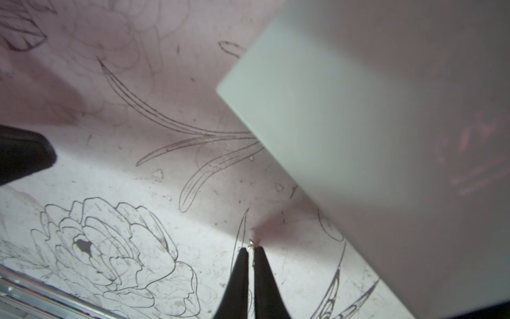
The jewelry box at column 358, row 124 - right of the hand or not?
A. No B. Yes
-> B
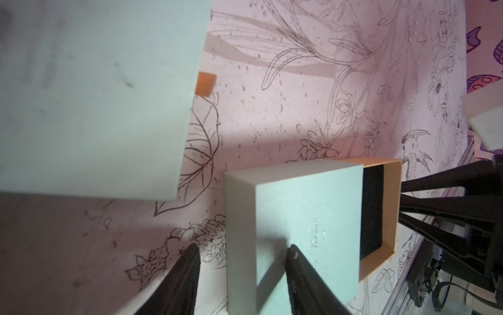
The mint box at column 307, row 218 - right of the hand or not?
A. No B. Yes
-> B
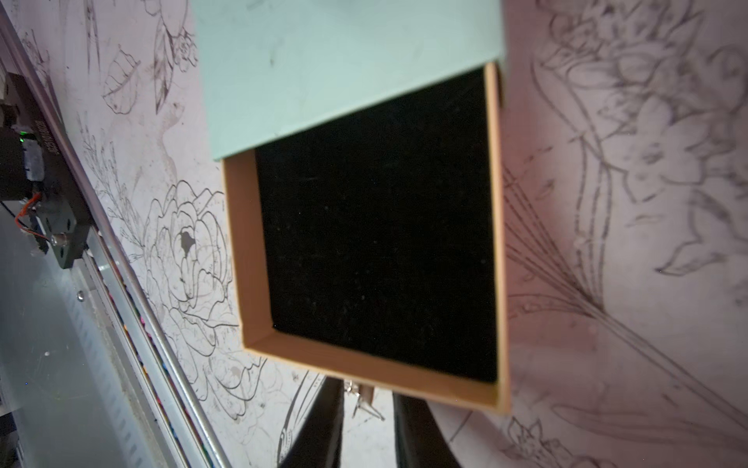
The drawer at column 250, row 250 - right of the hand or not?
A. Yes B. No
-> B
